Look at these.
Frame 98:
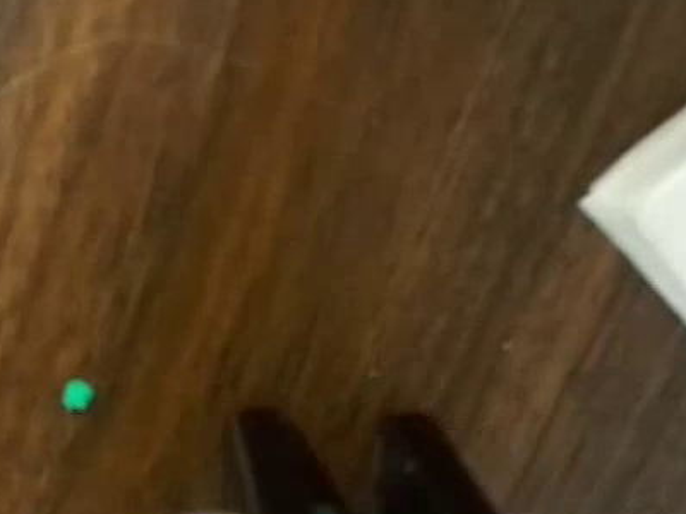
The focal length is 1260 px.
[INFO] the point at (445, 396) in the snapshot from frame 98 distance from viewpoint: 0.175 metres
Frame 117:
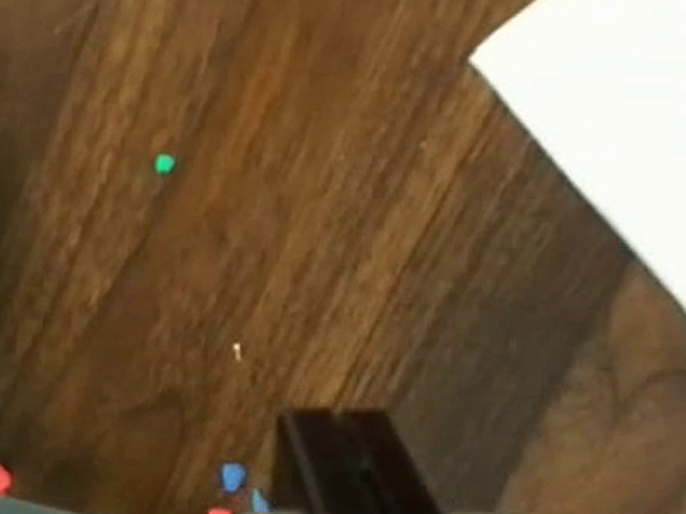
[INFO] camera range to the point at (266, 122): 0.288 metres
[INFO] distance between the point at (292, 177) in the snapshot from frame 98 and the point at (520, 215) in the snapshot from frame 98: 0.031 metres
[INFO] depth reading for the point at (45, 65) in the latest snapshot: 0.278 metres
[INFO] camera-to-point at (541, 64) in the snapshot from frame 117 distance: 0.289 metres
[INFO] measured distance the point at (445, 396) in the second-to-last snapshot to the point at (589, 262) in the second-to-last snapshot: 0.026 metres
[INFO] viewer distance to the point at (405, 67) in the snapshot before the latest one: 0.166 metres
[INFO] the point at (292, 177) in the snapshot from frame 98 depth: 0.165 metres
